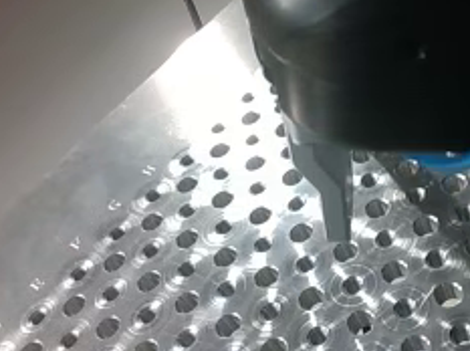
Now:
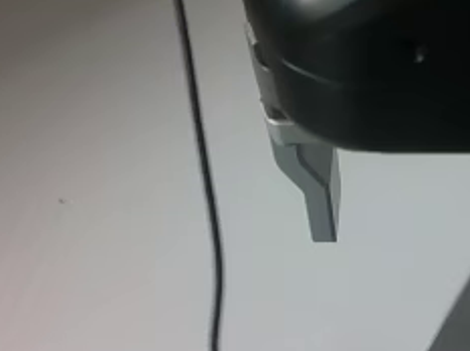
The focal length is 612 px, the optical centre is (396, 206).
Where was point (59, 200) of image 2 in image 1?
out of view
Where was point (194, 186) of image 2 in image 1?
out of view
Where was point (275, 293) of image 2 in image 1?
out of view
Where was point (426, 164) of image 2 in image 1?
out of view
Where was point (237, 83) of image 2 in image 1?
out of view
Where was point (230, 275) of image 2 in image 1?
out of view
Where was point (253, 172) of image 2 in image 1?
out of view
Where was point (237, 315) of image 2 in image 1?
out of view
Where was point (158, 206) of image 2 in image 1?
out of view
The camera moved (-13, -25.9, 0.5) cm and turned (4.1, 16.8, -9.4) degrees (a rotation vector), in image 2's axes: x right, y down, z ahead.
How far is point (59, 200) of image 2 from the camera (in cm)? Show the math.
Match in image 1: out of view, so can't triangulate
Depth ≈ 48.3 cm
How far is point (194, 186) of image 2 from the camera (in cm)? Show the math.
Match in image 1: out of view, so can't triangulate
Depth ≈ 50.1 cm
